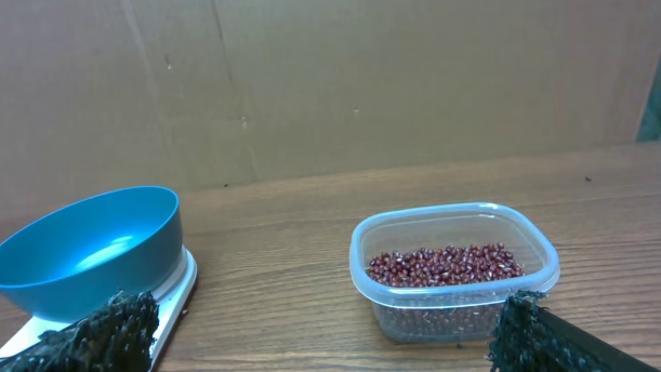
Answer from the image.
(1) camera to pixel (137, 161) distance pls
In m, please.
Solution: 0.644 m
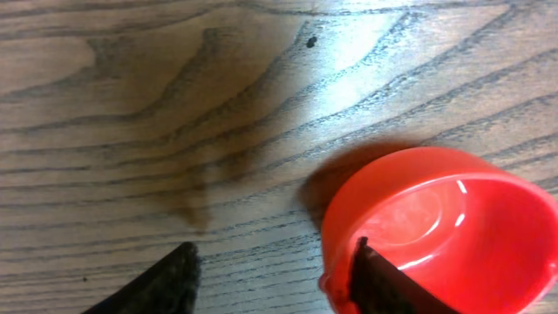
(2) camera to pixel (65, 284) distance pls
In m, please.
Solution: 0.114 m
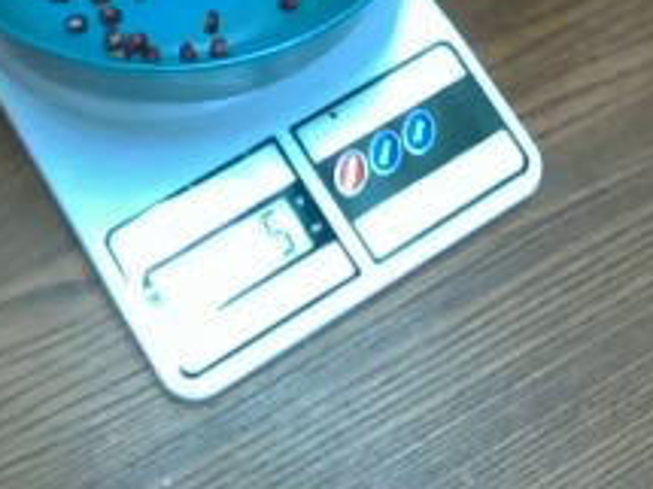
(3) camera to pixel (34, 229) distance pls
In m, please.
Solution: 0.345 m
